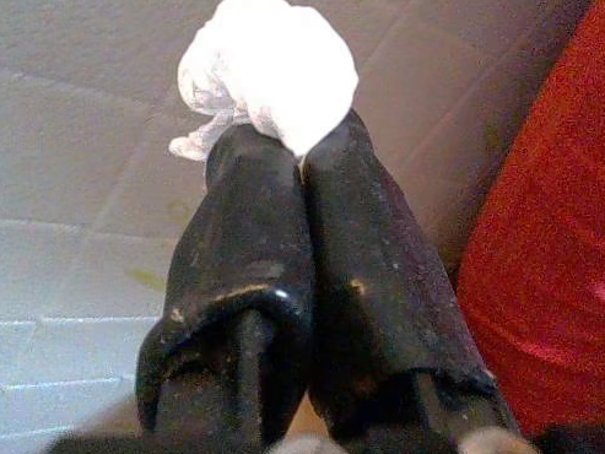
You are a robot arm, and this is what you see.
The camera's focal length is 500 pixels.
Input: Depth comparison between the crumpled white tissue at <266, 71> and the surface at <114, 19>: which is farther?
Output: surface at <114, 19>
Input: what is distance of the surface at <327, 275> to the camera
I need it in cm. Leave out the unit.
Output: 5.9
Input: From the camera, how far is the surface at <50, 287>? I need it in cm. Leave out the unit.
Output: 32.8
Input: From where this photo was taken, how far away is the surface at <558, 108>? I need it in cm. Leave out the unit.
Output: 29.5
